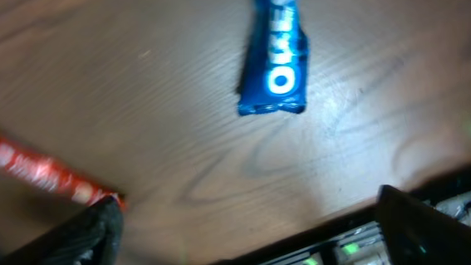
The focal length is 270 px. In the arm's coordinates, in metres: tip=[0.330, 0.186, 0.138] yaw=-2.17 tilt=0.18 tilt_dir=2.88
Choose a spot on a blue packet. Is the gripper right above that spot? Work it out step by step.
Blue packet: at (274, 75)
Going straight down, the gripper lands at: (231, 52)
Offset right in the image ~ 0.030 m
Offset up in the image ~ -0.004 m
Image right, in the arm's axes = (cos(yaw), sin(yaw)) = (cos(-2.17), sin(-2.17)) = (-0.564, -0.826)
Image up, in the arm's axes = (-sin(yaw), cos(yaw)) = (0.826, -0.564)
Move = offset right * image right + offset up * image up = 0.030 * (-0.564, -0.826) + (-0.004) * (0.826, -0.564) = (-0.020, -0.023) m
New position = tip + move = (0.330, 0.186) + (-0.020, -0.023) = (0.310, 0.163) m
Length of the move = sqrt((-0.020)**2 + (-0.023)**2) = 0.030 m
Lined up (within 0.02 m)? 0.030 >= 0.02, so no
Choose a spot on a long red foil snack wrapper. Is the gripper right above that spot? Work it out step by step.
Long red foil snack wrapper: at (34, 167)
Going straight down, the gripper lands at: (231, 52)
Offset right in the image ~ -0.203 m
Offset up in the image ~ -0.113 m
Image right, in the arm's axes = (cos(yaw), sin(yaw)) = (cos(-2.17), sin(-2.17)) = (-0.564, -0.826)
Image up, in the arm's axes = (-sin(yaw), cos(yaw)) = (0.826, -0.564)
Move = offset right * image right + offset up * image up = -0.203 * (-0.564, -0.826) + (-0.113) * (0.826, -0.564) = (0.021, 0.231) m
New position = tip + move = (0.330, 0.186) + (0.021, 0.231) = (0.351, 0.417) m
Length of the move = sqrt(0.021**2 + 0.231**2) = 0.232 m
Lined up (within 0.02 m)? 0.232 >= 0.02, so no
